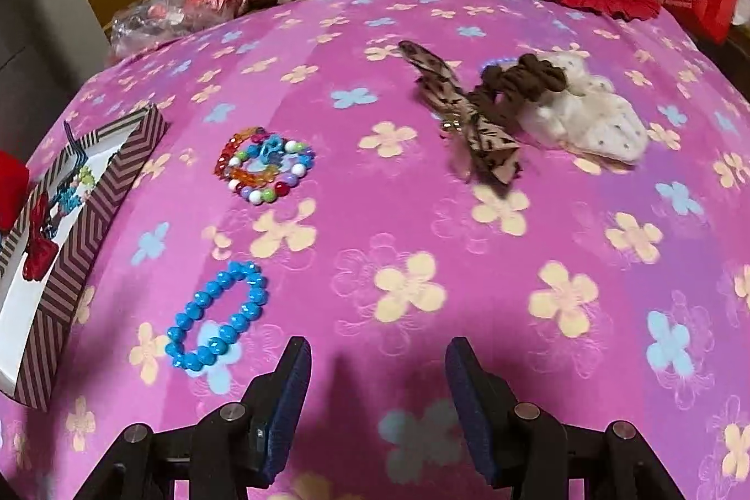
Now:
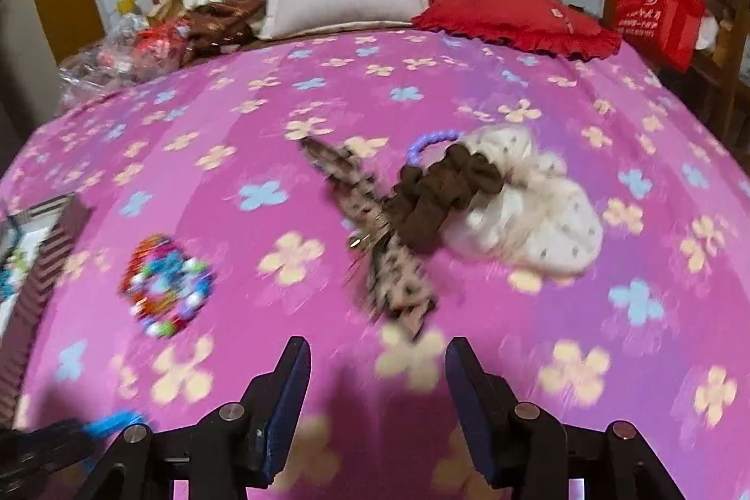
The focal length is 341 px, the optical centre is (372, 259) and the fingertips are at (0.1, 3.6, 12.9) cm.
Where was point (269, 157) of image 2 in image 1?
[353, 72]
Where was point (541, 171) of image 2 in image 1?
[594, 88]
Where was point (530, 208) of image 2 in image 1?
[587, 109]
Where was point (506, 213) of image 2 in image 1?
[569, 110]
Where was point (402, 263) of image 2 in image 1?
[494, 130]
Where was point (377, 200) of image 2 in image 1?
[463, 94]
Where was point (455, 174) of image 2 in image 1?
[529, 72]
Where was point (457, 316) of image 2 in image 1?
[536, 185]
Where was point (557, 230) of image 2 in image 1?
[610, 128]
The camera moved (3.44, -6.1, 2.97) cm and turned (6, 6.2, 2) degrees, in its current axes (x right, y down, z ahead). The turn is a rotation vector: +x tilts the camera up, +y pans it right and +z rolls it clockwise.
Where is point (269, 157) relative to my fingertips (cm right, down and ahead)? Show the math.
Match in image 1: (353, 72)
Lens distortion: too large to triangulate
Depth ≈ 28.9 cm
Right of the camera ≈ -9.3 cm
Down from the camera ≈ -9.2 cm
Offset = (right, down, depth) − fingertips = (-9.3, -9.2, 28.9) − (0.1, 3.6, 12.9) = (-9.4, -12.8, 16.0) cm
Between the fingers? no
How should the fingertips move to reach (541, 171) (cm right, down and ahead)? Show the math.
Match in image 1: (594, 88)
Lens distortion: too large to triangulate
Depth ≈ 20.8 cm
Right of the camera ≈ 11.6 cm
Down from the camera ≈ -6.1 cm
Offset = (right, down, depth) − fingertips = (11.6, -6.1, 20.8) − (0.1, 3.6, 12.9) = (11.5, -9.7, 7.9) cm
Between the fingers? no
